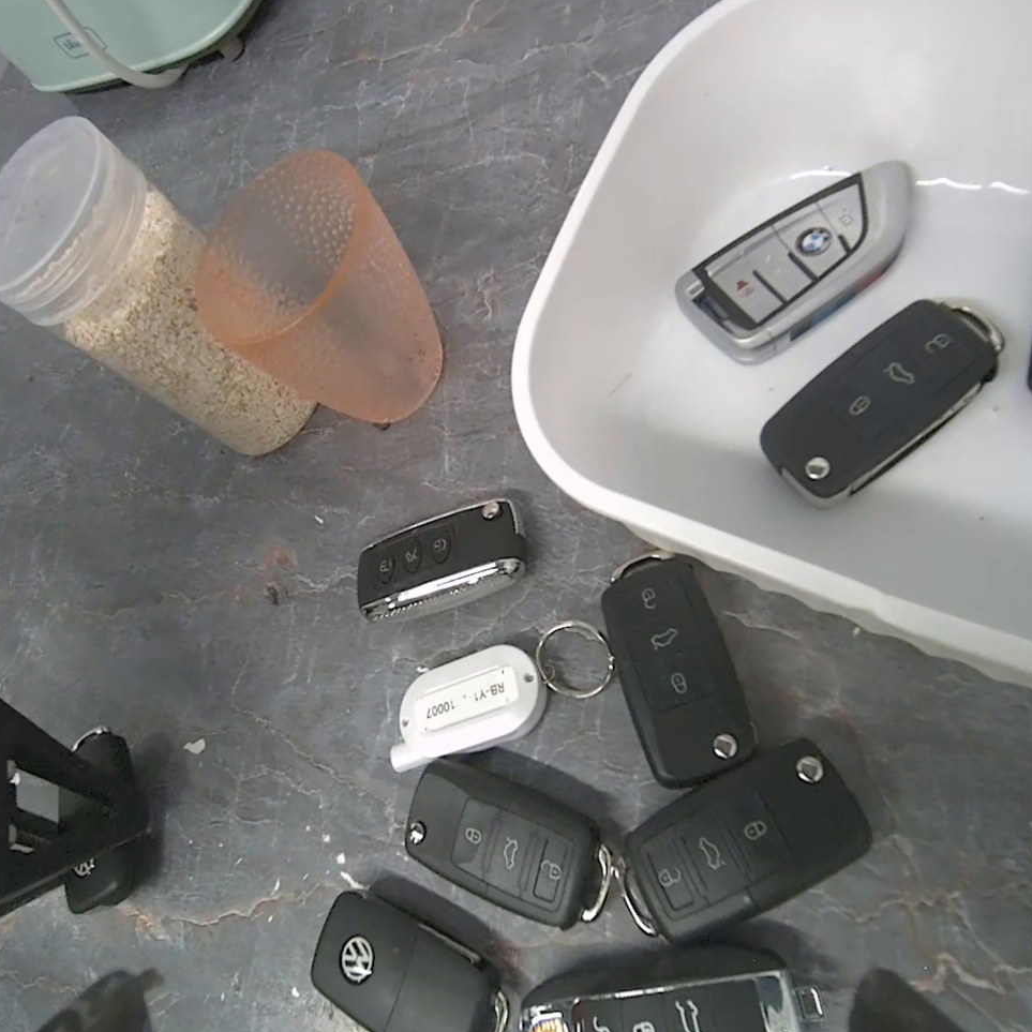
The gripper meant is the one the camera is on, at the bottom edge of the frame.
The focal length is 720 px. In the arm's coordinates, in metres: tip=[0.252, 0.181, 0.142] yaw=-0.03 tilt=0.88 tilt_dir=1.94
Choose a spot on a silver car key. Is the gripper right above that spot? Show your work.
Silver car key: pixel (760, 293)
Going straight down, the gripper lands at: (688, 911)
Error right in the image ≈ 0.037 m
Error up in the image ≈ 0.178 m
Image right, in the arm's axes = (cos(yaw), sin(yaw)) = (cos(-0.03), sin(-0.03)) = (1.000, -0.030)
Image up, in the arm's axes = (-sin(yaw), cos(yaw)) = (0.030, 1.000)
Move = error right × image right + error up × image up = 0.037 × (1.000, -0.030) + 0.178 × (0.030, 1.000) = (0.042, 0.177) m
Goal = tip + move = (0.252, 0.181) + (0.042, 0.177) = (0.294, 0.358) m
Distance to move = √(0.042² + 0.177²) = 0.182 m
Lined up (within 0.02 m)? 0.182 ≥ 0.02, so no
